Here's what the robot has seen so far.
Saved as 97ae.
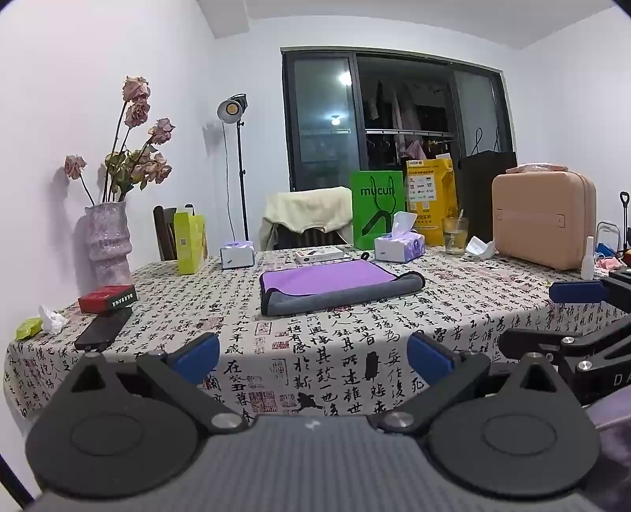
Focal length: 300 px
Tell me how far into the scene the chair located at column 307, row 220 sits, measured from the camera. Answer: about 1.81 m
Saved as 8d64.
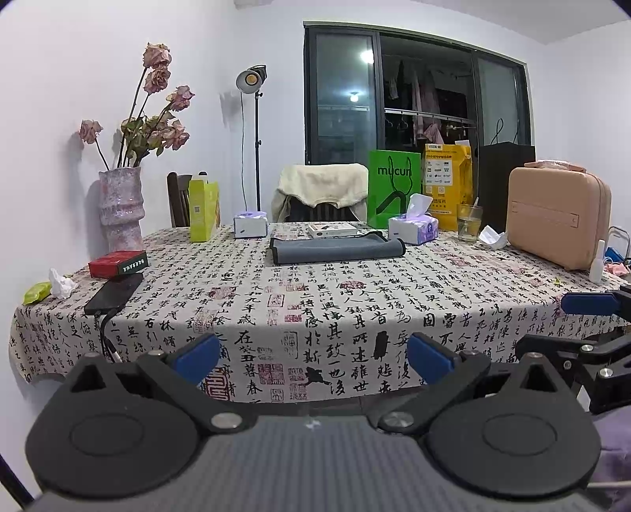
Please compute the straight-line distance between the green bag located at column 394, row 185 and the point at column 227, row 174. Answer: about 1.41 m
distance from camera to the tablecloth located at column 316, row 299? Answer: about 0.43 m
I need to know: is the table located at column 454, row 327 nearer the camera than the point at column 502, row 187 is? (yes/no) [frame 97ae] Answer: yes
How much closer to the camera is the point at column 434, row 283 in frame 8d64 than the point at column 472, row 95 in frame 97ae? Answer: 1.89 m
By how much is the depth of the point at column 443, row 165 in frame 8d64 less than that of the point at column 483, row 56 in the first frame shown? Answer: 1.29 m
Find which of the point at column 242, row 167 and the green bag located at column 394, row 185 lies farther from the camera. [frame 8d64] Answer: the point at column 242, row 167
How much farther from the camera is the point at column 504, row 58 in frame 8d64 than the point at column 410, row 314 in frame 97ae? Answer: 1.60 m
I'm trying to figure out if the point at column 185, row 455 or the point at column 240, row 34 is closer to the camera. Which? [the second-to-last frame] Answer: the point at column 185, row 455
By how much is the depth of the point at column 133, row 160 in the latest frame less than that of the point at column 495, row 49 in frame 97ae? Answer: 1.53 m
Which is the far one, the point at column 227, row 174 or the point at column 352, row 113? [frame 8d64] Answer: the point at column 352, row 113
